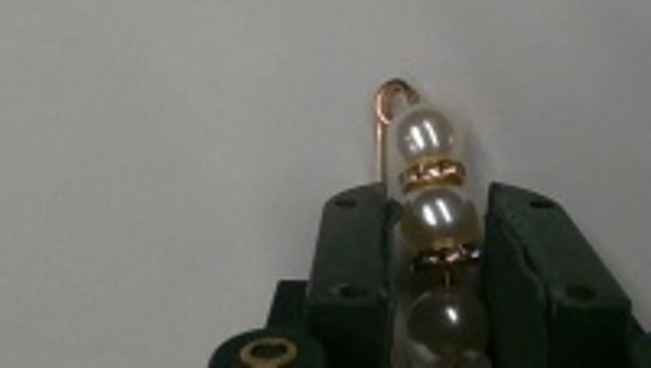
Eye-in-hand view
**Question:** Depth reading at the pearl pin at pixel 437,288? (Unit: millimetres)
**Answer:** roughly 89 mm

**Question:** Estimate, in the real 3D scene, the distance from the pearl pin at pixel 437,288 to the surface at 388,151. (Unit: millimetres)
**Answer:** roughly 28 mm

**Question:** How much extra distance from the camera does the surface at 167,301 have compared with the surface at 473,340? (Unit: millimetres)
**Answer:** roughly 33 mm

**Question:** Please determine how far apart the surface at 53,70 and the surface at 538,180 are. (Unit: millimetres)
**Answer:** roughly 86 mm

